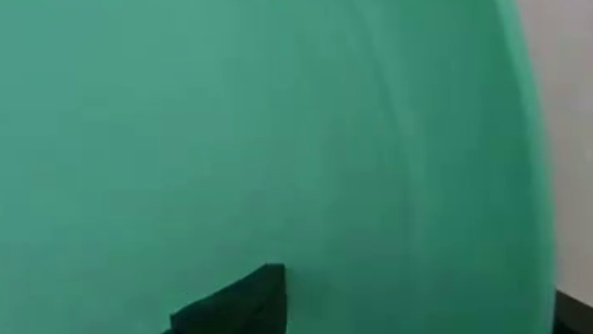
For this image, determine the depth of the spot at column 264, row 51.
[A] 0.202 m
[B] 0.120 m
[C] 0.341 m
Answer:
[B] 0.120 m
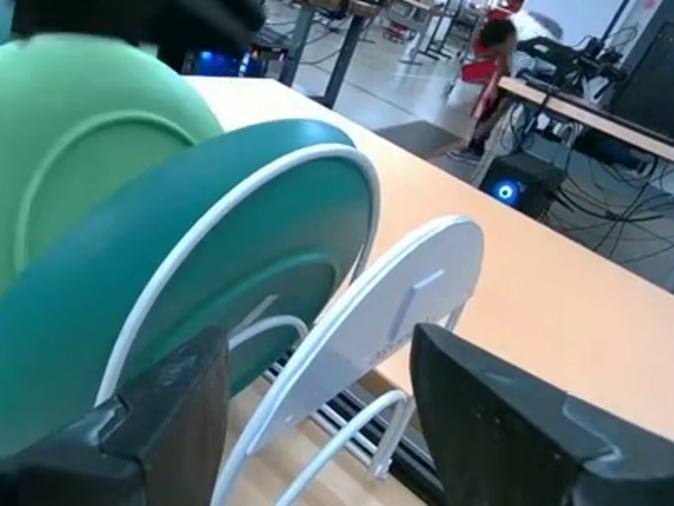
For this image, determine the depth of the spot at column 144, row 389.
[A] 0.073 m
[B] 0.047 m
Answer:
[A] 0.073 m
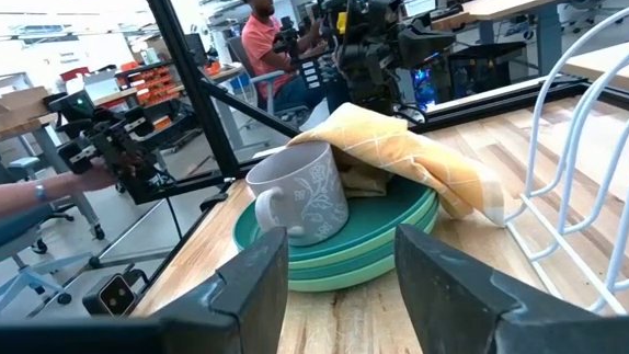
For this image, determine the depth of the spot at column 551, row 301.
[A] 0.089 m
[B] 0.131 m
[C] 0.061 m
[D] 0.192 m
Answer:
[C] 0.061 m
